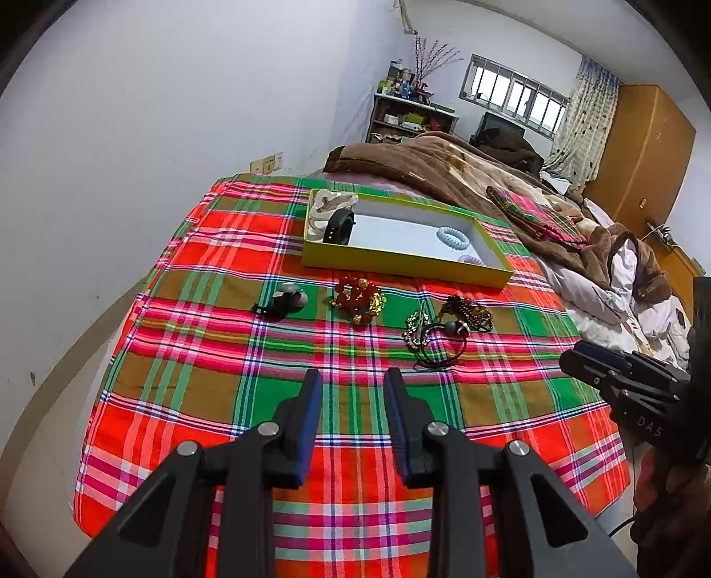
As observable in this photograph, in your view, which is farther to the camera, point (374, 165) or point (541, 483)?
point (374, 165)

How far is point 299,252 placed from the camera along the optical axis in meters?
0.314

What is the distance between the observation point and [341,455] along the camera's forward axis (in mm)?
168

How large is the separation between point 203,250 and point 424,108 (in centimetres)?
234.9

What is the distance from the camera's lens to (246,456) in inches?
2.48

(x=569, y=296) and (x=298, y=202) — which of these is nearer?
(x=298, y=202)

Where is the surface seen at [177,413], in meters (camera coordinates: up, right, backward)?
(-0.079, -0.128, -0.160)

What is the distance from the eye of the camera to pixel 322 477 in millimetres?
154

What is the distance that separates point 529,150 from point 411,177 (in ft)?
7.160

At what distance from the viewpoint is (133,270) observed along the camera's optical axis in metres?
0.717

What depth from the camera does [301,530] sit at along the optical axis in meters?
0.126

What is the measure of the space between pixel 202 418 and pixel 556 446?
31.5 cm

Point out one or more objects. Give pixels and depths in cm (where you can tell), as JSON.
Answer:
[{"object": "red-and-gold bead bracelet", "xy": [359, 299]}, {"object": "yellow-green box", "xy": [400, 263], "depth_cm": 30.1}, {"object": "blue coil hair tie", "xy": [452, 237]}, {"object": "black-and-grey hair tie", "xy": [285, 300]}, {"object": "plaid cloth", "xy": [200, 400], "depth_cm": 17.3}, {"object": "black bangle", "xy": [339, 226]}]

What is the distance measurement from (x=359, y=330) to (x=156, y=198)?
0.884 metres

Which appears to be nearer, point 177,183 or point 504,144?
point 177,183

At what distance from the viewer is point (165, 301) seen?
0.738ft

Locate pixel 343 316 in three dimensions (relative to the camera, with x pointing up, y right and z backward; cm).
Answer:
(-1.0, -0.7, -26.0)

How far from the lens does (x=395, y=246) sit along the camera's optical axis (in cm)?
35.9
